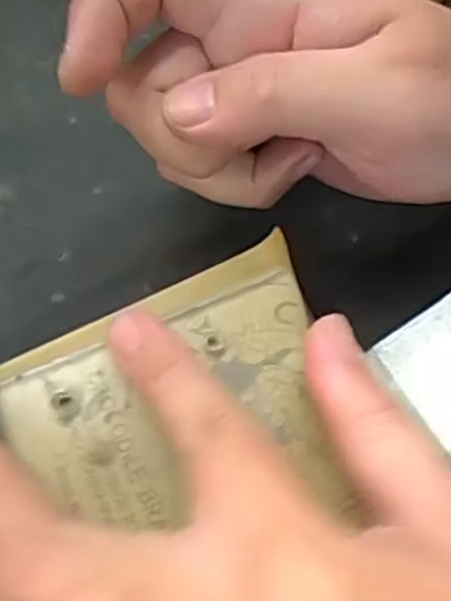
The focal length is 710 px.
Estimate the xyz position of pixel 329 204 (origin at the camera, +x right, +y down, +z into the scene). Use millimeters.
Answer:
(41, -38, 282)

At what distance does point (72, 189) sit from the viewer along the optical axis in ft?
0.916

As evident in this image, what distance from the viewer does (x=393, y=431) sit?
19.5cm

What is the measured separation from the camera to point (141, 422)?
221mm

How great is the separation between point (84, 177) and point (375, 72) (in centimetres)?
13.2

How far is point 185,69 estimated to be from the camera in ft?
0.697

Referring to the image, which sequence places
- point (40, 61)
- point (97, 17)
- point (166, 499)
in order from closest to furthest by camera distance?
point (97, 17) < point (166, 499) < point (40, 61)

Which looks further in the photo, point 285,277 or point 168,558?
point 285,277

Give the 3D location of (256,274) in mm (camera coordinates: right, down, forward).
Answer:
(10, -9, 238)

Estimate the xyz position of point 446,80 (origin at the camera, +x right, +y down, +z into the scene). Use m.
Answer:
(0.062, -0.062, 0.199)

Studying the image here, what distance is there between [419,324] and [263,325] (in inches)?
1.90

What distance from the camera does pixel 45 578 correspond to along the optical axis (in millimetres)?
160

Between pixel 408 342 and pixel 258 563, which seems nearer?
pixel 258 563

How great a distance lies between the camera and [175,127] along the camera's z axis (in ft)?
0.676

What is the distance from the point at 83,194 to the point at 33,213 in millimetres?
21

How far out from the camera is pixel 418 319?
22.8 cm

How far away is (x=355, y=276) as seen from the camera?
0.902 ft

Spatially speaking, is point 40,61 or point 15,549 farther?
point 40,61

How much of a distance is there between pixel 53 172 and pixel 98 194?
0.021 metres

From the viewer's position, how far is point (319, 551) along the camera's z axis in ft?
0.512

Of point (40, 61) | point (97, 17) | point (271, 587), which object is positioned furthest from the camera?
point (40, 61)

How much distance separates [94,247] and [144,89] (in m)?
0.077
